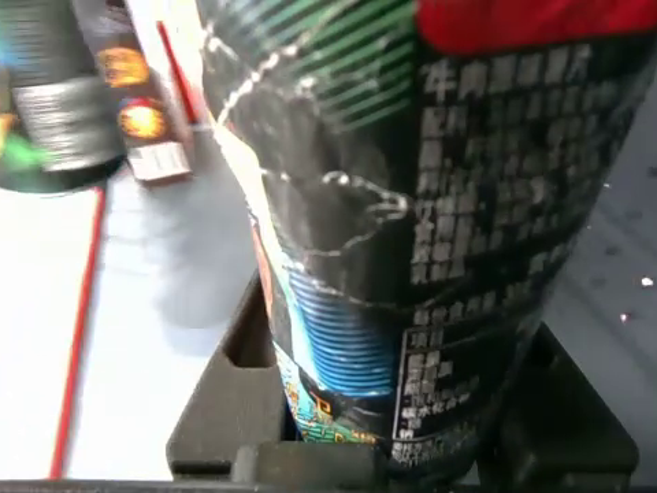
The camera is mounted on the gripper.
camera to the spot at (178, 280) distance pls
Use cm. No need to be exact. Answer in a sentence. The camera depth at the spot at (178, 280) is 32 centimetres.
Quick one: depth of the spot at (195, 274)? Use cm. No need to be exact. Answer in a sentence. The distance between the lens and the spot at (195, 274) is 32 centimetres.
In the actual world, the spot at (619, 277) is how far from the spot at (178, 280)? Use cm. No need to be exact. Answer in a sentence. As the crow flies, the spot at (619, 277) to the spot at (178, 280) is 28 centimetres.
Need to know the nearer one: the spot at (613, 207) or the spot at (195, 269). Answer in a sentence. Of the spot at (613, 207) and the spot at (195, 269), the camera is closer to the spot at (613, 207).
